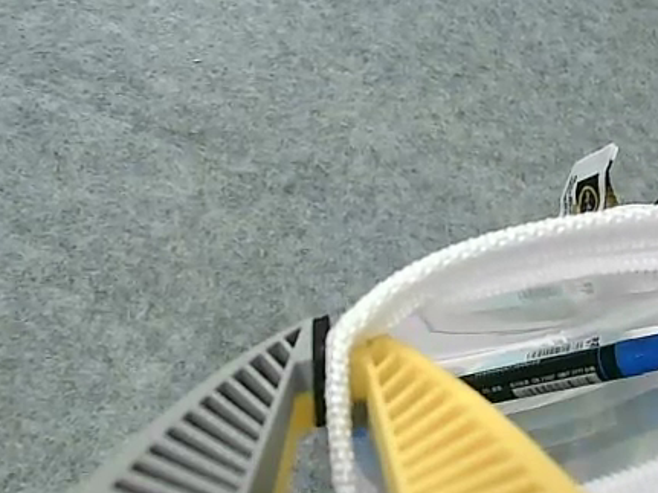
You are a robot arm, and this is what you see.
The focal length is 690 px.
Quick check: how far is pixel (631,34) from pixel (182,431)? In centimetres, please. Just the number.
45.5

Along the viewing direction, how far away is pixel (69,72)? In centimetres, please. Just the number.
36.7

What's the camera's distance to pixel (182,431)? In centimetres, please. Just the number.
10.3

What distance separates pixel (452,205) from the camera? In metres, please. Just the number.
0.370

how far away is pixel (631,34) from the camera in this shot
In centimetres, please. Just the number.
45.9

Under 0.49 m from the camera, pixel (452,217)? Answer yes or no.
yes

